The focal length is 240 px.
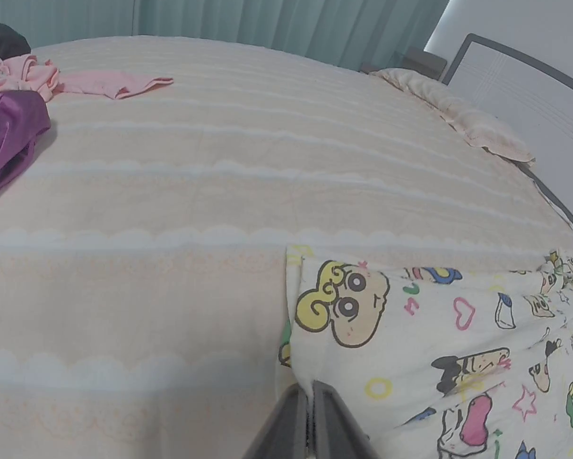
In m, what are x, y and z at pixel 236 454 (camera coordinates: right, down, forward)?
(-0.021, 0.084, 0.069)

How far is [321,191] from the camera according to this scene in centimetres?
20.3

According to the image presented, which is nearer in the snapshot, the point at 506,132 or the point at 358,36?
the point at 506,132

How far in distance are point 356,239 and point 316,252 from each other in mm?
36

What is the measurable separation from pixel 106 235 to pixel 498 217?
0.454 m

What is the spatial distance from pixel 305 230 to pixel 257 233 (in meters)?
0.033

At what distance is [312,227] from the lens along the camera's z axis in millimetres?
169

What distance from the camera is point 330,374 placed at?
0.091 meters

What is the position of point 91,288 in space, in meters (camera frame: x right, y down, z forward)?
(-0.100, 0.027, 0.104)

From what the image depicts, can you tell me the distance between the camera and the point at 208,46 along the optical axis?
2.251ft

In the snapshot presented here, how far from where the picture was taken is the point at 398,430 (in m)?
0.075

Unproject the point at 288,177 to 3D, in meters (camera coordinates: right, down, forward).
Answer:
(0.001, -0.044, 0.207)

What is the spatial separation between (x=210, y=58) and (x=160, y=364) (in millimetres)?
653

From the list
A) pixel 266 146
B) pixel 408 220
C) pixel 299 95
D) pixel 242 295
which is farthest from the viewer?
pixel 299 95

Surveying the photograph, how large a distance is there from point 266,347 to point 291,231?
0.079m

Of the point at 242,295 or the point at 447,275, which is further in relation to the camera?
the point at 447,275

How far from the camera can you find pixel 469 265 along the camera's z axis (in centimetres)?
18.6

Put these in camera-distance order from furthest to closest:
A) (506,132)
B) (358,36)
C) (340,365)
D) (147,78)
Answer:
(358,36), (506,132), (147,78), (340,365)

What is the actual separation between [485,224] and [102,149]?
16.83 inches

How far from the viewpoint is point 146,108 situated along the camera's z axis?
10.11 inches

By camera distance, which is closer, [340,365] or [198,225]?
[340,365]

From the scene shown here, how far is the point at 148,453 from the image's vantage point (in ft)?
0.203

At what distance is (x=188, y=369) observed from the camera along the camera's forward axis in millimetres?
90
